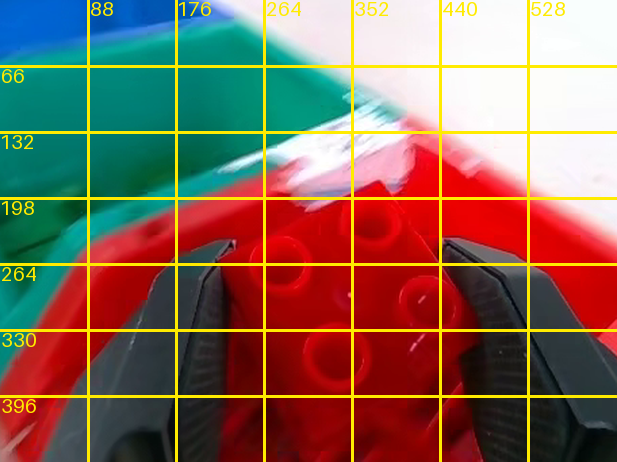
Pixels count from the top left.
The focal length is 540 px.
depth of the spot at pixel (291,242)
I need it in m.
0.084 m

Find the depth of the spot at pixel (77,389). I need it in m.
0.062 m

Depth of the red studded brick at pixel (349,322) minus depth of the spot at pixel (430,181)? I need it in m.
-0.141 m

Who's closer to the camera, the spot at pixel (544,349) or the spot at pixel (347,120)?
the spot at pixel (544,349)

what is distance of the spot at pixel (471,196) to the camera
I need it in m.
0.210 m

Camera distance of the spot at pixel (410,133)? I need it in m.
0.222 m

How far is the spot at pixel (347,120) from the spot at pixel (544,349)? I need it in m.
0.172 m

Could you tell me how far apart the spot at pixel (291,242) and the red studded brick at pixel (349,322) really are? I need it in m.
0.015 m

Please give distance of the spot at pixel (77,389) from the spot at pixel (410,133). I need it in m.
0.184 m

